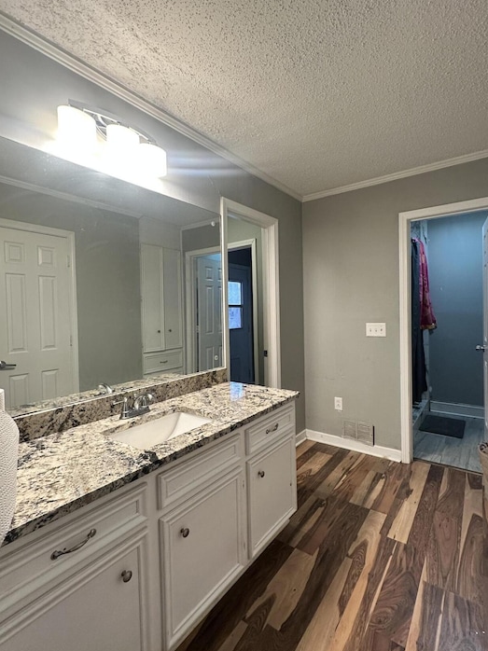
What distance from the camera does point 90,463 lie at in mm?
1086

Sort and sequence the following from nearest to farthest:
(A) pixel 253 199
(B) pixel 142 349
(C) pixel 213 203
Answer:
(B) pixel 142 349 → (C) pixel 213 203 → (A) pixel 253 199

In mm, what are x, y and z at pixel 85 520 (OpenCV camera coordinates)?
(-446, 549, 936)

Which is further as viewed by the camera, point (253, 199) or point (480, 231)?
point (480, 231)

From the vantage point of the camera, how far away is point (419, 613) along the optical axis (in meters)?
1.41

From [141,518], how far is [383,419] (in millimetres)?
2320

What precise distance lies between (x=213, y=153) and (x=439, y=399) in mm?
3839

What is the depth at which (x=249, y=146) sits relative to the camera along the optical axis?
2.20 metres

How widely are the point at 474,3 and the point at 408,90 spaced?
18.7 inches

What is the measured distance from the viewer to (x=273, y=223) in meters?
2.80

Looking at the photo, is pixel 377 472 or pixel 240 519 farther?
pixel 377 472

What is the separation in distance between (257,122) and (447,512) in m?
2.72

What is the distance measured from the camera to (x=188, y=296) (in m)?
2.03

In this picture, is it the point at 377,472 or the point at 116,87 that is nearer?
the point at 116,87

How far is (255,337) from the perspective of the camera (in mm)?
3122

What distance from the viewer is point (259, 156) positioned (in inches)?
91.8

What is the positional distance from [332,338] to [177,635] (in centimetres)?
238

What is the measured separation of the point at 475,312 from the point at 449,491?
2.36 metres

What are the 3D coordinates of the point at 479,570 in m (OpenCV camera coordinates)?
(1.17, 1.22, 1.61)

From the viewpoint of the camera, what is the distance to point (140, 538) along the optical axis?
42.5 inches

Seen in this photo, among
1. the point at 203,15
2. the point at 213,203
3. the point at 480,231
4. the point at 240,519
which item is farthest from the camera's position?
the point at 480,231

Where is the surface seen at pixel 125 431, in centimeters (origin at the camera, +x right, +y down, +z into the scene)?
(-52, 46, 144)

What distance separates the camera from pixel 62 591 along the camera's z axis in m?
0.90
